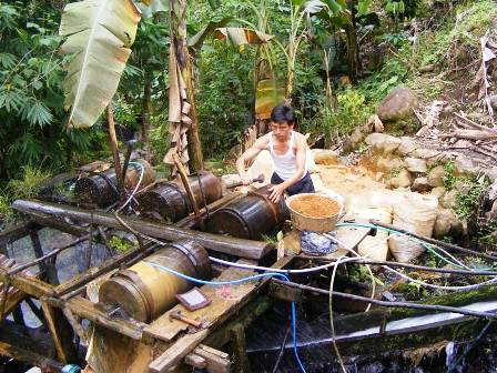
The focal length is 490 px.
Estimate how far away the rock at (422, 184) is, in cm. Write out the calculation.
Opposite edges: (410, 187), (431, 187)
Physical size: about 29.0 cm
Apparent size = 431 - 410 = 21 px
Distance from the camera = focal length * physical size / apparent size = 490 * 29.0 / 21 = 676.7 cm
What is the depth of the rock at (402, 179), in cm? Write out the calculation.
Opposite edges: (389, 179), (412, 179)
Physical size: about 32.8 cm
Apparent size = 412 - 389 = 23 px
Distance from the camera = focal length * physical size / apparent size = 490 * 32.8 / 23 = 698.8 cm
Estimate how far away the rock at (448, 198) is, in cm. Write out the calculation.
Opposite edges: (453, 189), (453, 208)
Physical size: about 25.3 cm
Apparent size = 208 - 189 = 19 px
Distance from the camera = focal length * physical size / apparent size = 490 * 25.3 / 19 = 652.5 cm
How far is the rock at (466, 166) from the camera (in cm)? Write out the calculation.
Opposite edges: (454, 166), (479, 166)
Physical size: about 34.1 cm
Apparent size = 479 - 454 = 25 px
Distance from the camera = focal length * physical size / apparent size = 490 * 34.1 / 25 = 668.4 cm
